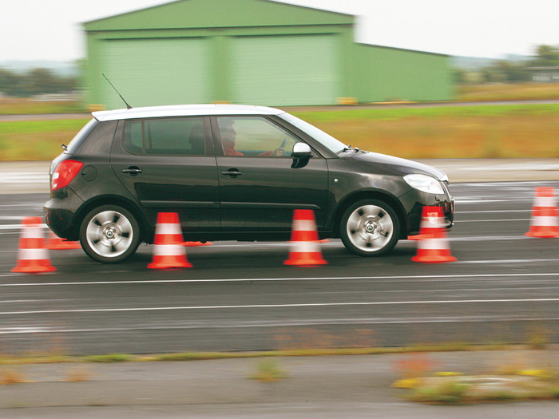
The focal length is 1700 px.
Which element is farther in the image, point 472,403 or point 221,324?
point 221,324

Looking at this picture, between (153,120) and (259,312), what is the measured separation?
5.16 metres

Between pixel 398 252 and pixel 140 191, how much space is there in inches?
132

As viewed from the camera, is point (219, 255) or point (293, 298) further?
point (219, 255)

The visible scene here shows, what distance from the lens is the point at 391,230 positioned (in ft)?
62.1

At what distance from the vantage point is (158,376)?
10.5 meters

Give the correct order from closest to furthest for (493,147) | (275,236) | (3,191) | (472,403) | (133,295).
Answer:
(472,403), (133,295), (275,236), (3,191), (493,147)

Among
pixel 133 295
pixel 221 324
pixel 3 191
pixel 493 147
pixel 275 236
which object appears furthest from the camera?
pixel 493 147

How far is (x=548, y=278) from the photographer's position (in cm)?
1688

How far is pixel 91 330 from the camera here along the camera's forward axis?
43.4 ft

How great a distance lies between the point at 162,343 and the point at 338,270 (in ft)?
19.3

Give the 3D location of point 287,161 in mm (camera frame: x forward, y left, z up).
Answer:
(18797, -84, 531)

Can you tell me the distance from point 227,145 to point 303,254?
4.87 feet

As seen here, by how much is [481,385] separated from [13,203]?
23.9 metres

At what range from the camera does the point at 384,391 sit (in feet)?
31.8

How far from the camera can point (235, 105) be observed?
19.8m

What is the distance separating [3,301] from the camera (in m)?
15.7

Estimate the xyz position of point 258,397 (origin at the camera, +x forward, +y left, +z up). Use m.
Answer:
(9.54, 0.12, -1.06)

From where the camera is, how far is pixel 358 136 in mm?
60677

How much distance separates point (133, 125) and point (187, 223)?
1.26 m

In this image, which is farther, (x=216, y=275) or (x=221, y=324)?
(x=216, y=275)

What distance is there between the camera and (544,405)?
30.2 feet

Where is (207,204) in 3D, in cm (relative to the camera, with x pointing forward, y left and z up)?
(1866, 79, 5)
